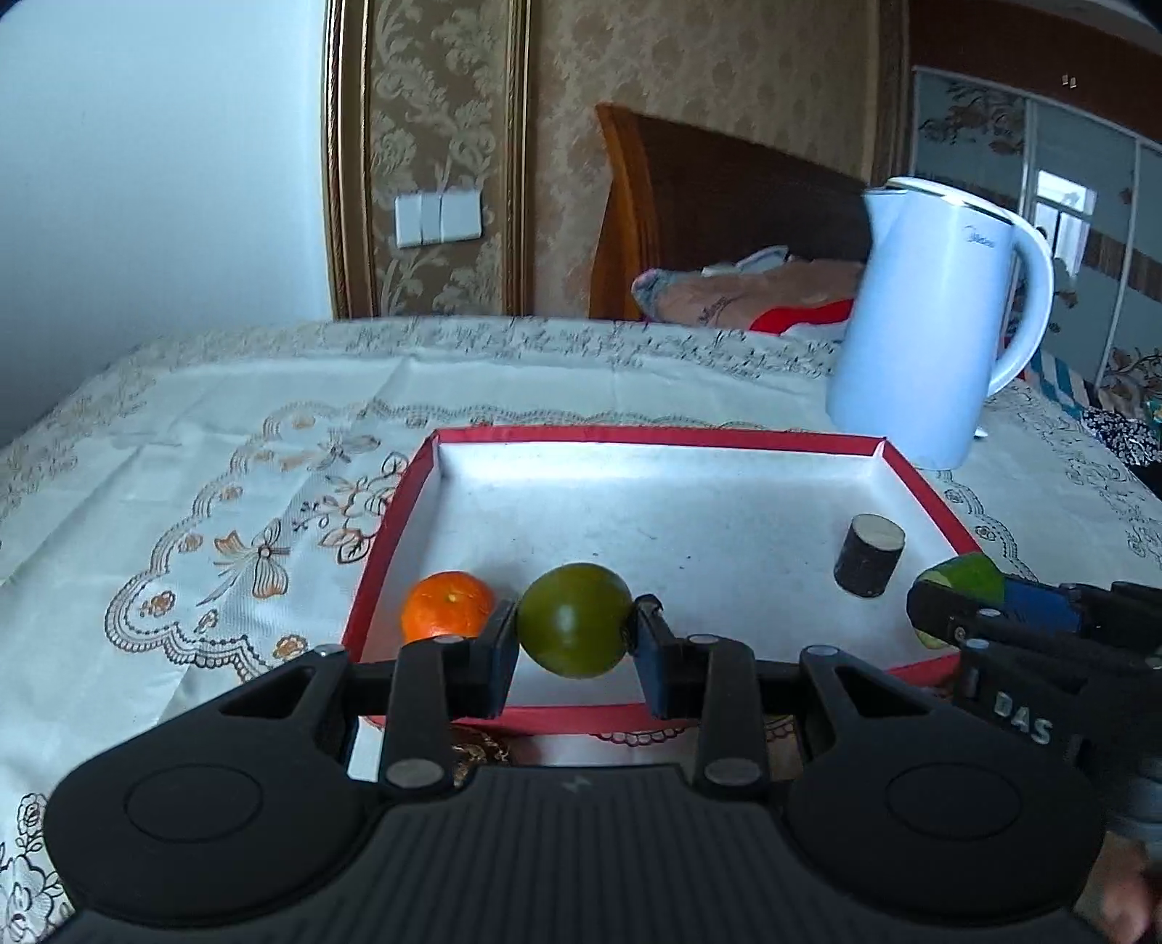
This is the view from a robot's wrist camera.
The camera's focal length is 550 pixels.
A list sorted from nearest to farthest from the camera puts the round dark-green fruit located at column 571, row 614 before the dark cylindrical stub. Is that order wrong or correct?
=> correct
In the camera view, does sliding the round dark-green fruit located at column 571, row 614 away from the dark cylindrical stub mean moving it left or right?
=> left
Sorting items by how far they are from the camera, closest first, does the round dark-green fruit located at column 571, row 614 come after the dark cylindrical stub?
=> no
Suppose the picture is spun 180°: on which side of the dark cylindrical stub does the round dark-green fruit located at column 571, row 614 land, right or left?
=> right
